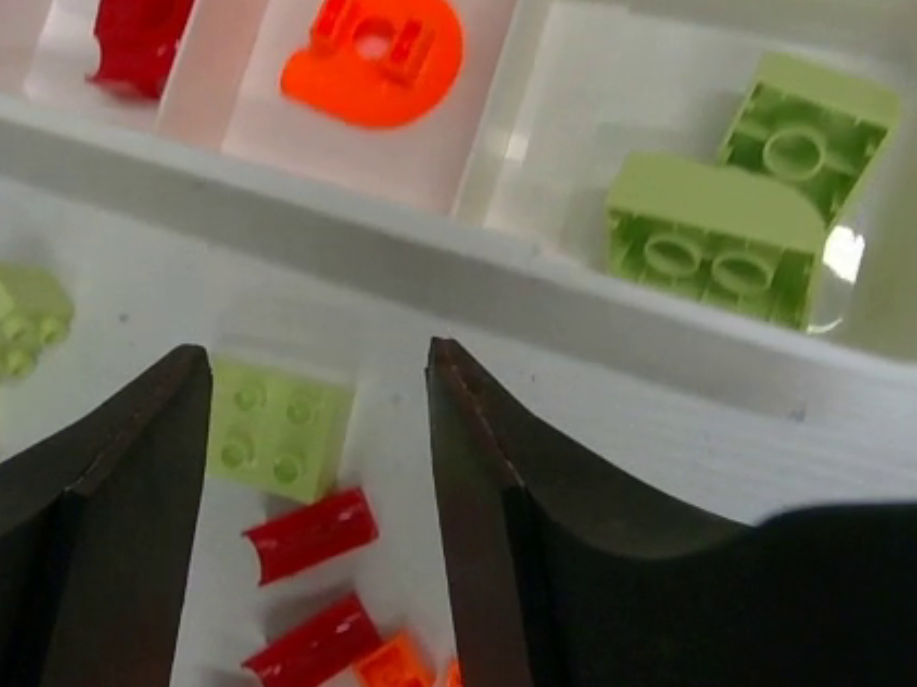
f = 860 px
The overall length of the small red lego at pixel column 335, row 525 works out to 3 cm.
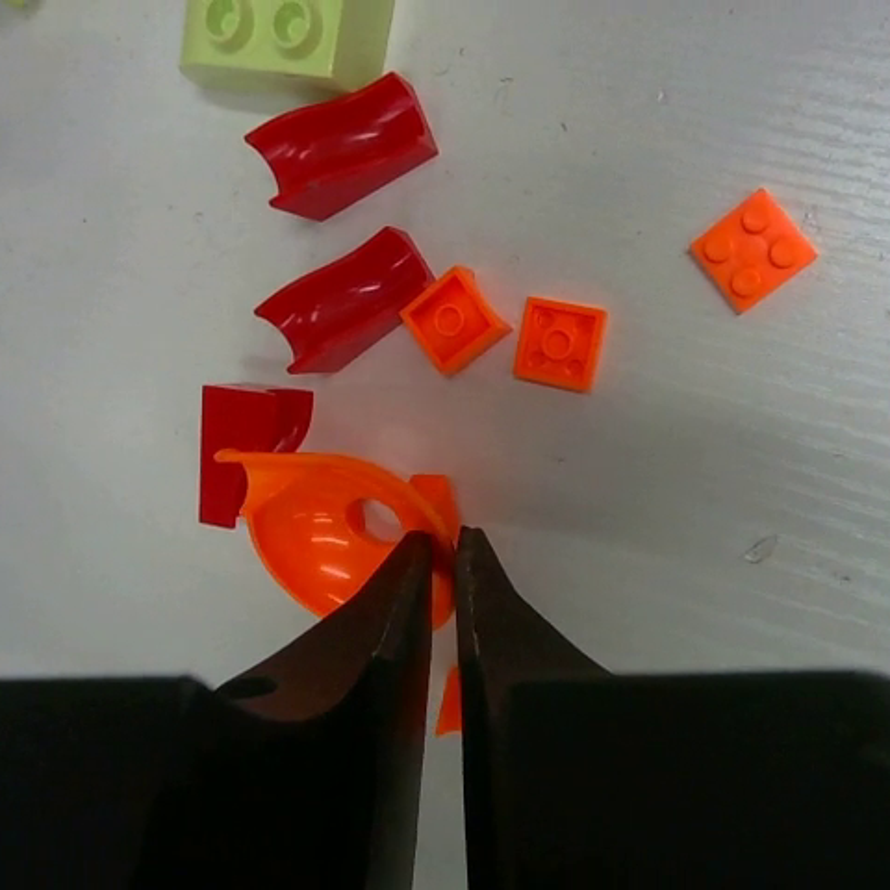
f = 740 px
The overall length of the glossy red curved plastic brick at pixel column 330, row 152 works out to 3 cm.
